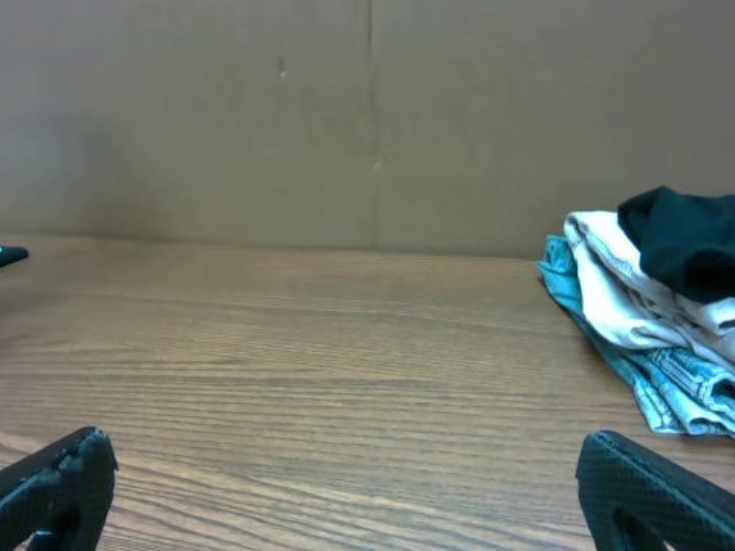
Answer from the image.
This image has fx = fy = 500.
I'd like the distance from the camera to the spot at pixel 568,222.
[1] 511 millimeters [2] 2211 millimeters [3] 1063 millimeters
1
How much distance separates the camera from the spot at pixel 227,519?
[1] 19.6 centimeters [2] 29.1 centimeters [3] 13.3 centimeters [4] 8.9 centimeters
2
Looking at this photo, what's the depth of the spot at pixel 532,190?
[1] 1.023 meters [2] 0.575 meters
2
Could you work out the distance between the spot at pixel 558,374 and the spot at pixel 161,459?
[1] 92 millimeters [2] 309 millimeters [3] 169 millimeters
2
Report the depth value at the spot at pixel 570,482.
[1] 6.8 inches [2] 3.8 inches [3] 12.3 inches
3
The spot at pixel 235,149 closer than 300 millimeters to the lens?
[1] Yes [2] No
2
